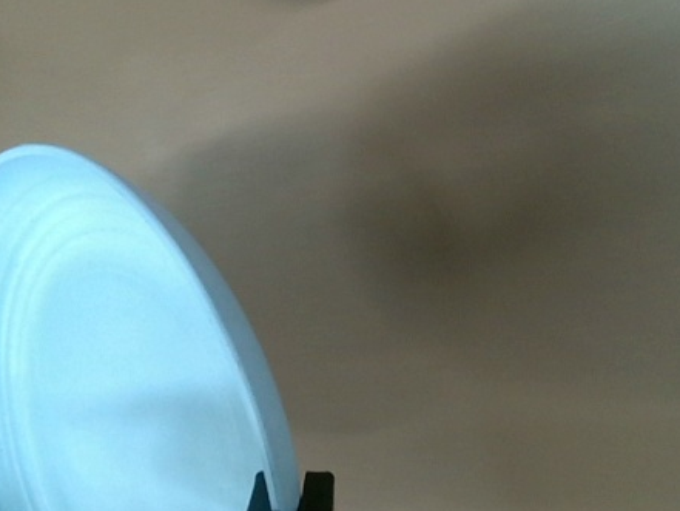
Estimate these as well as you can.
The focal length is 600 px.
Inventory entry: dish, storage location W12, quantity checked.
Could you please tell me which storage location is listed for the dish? The listed storage location is W12.
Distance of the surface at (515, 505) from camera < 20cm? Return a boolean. false
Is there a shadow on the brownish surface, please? Yes, there is a shadow on the surface.
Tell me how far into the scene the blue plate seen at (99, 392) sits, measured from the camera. 21.9cm
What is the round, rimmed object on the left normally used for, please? Serving or holding food
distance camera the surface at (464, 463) 36.0cm
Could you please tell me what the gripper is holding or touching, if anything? The rim of a light blue dish
